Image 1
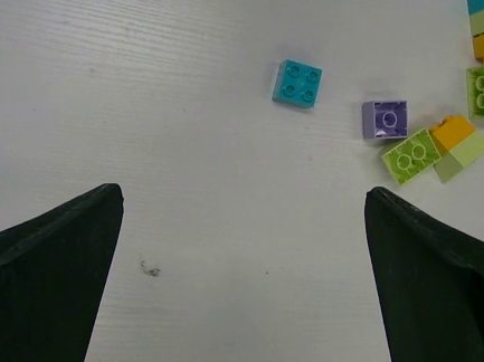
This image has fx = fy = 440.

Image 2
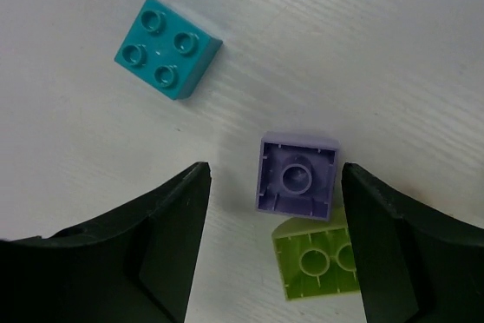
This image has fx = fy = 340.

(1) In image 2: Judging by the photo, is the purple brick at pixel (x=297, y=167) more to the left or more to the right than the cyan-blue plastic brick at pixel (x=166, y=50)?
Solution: right
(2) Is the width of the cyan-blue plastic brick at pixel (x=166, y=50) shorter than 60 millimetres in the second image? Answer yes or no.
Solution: yes
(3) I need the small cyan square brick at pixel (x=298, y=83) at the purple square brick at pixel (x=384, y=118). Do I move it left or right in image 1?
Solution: right
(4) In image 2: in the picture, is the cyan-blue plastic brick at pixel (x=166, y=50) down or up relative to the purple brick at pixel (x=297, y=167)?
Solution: up
